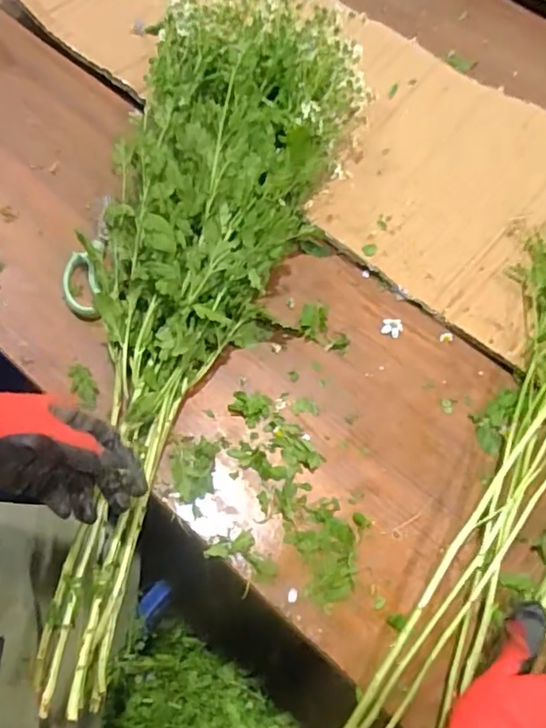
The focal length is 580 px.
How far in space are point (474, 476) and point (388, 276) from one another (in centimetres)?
23.0

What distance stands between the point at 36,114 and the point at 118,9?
0.192 m

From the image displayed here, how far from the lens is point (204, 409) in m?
0.570

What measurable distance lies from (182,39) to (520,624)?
676 millimetres

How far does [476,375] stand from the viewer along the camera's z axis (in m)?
0.614

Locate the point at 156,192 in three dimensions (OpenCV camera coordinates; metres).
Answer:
(-0.117, -0.168, 0.584)

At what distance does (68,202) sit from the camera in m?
0.692

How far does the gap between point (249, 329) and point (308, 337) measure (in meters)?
0.062

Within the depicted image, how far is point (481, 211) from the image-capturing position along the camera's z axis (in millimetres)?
698

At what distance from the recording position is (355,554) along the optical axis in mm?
516

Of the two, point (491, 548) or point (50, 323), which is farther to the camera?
point (50, 323)

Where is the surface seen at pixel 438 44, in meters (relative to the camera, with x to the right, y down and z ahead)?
(0.223, -0.434, 0.855)

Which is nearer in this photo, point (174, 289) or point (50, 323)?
point (174, 289)

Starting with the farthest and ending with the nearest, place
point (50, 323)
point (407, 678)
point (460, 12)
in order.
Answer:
point (460, 12) → point (50, 323) → point (407, 678)

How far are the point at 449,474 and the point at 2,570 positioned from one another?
0.450 m

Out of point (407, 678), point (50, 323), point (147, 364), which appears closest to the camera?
point (407, 678)

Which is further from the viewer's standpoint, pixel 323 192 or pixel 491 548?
pixel 323 192

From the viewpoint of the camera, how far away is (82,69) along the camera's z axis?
31.45 inches

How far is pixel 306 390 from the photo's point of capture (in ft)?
1.922

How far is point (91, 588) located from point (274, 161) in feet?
1.446

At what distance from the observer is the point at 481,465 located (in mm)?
569

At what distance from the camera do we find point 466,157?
0.729m

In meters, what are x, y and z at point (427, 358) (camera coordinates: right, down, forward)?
(0.157, -0.004, 0.615)
